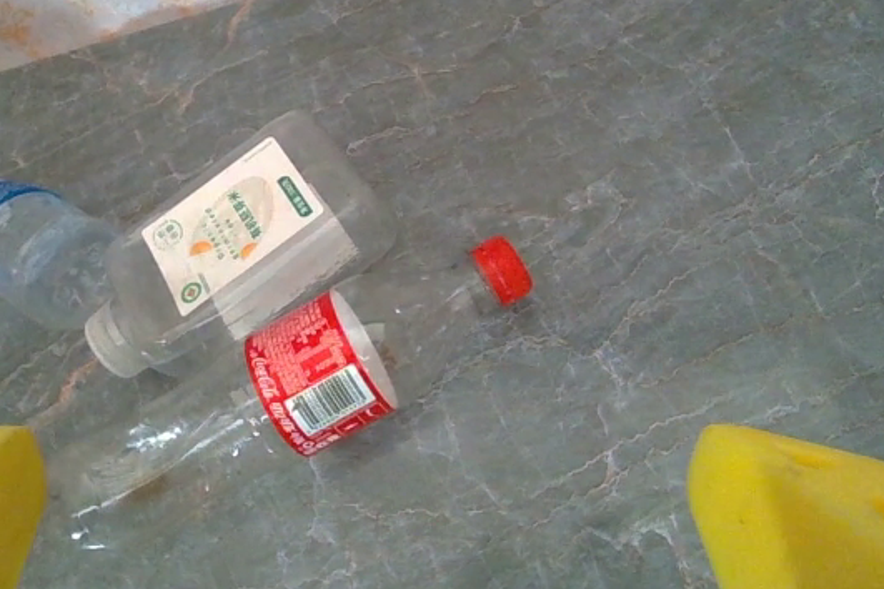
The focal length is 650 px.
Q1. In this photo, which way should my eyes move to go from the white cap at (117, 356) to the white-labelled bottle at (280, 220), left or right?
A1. Right.

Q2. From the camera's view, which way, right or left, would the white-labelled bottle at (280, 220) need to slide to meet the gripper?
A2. Right.

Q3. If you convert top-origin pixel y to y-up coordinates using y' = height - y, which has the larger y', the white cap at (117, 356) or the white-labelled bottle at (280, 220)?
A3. The white-labelled bottle.

